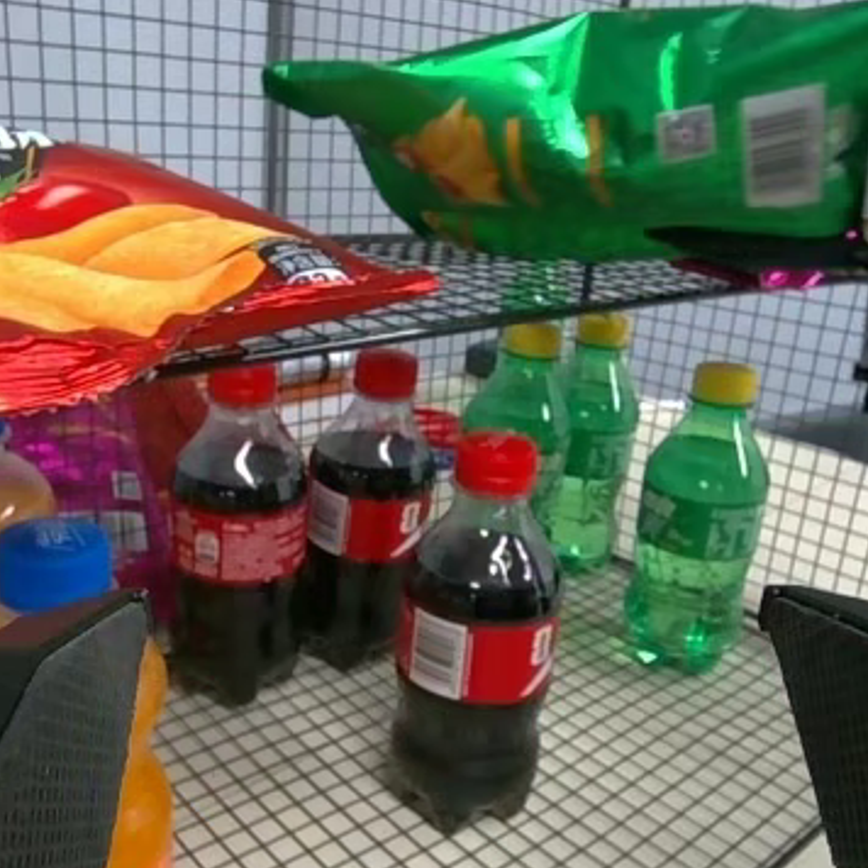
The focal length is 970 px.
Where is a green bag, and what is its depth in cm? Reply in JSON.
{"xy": [562, 140], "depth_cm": 29.1}
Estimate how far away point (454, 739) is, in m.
0.356
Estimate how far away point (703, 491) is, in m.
0.446
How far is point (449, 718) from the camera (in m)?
0.352
